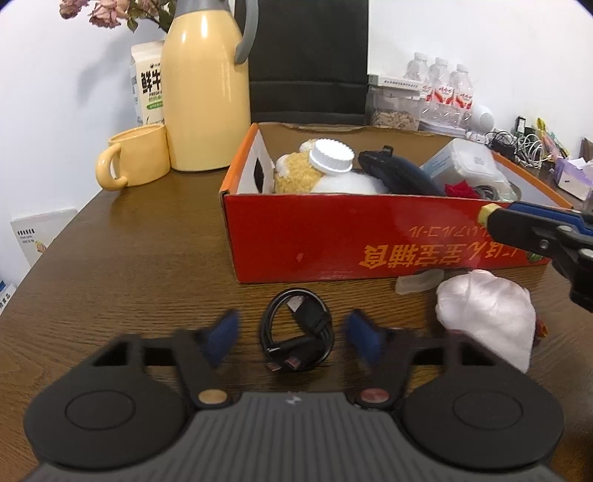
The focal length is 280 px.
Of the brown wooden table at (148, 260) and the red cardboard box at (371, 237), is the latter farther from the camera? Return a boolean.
False
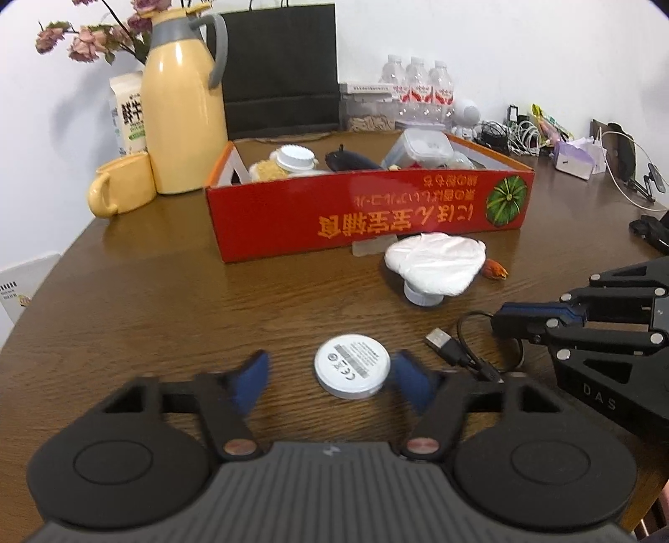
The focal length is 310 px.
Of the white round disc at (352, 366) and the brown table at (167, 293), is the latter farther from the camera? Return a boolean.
True
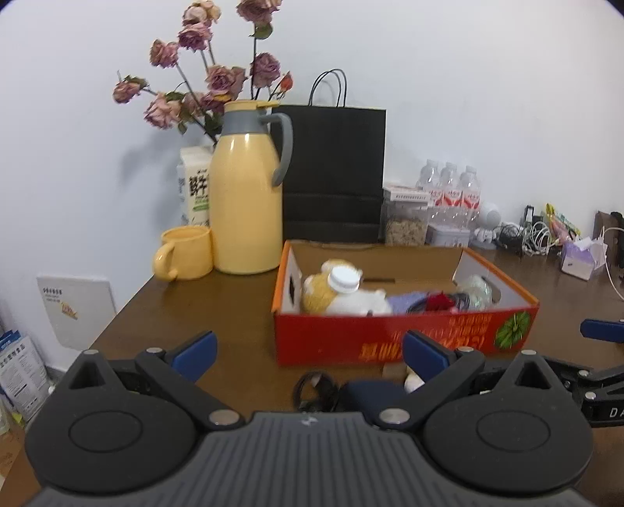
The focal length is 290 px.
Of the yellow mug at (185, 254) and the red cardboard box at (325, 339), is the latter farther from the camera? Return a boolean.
False
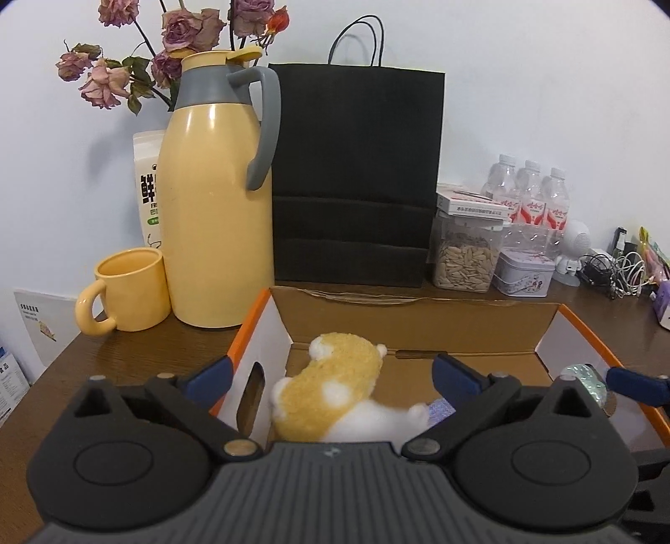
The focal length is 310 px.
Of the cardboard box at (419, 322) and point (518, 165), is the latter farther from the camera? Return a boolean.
True
